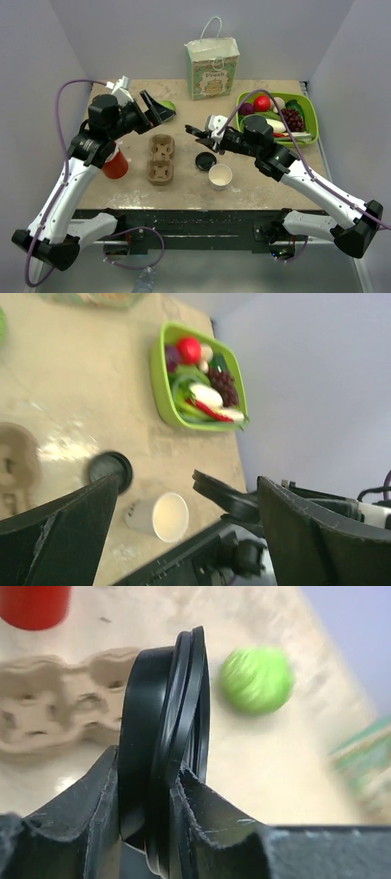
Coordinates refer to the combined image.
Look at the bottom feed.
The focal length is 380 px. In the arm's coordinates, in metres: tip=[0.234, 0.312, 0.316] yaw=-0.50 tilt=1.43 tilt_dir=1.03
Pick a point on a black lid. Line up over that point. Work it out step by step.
Black lid: at (166, 703)
Going straight down, the gripper lands at: (142, 754)
Gap right in the picture ≈ -0.004 m
Gap up in the picture ≈ -0.003 m
Picture right, in the arm's axes = (cos(yaw), sin(yaw)) = (cos(-0.50), sin(-0.50)) = (0.878, -0.479)
Picture up, in the arm's axes = (-sin(yaw), cos(yaw)) = (0.479, 0.878)
Move = gap right × picture right + gap up × picture up = -0.004 × (0.878, -0.479) + (-0.003) × (0.479, 0.878) = (-0.005, -0.001) m
Goal = tip + move = (0.234, 0.312) + (-0.005, -0.001) = (0.229, 0.311) m
Distance to move = √((-0.005)² + (-0.001)²) = 0.005 m
Lined up already (within 0.02 m)? 0.005 < 0.02, so yes
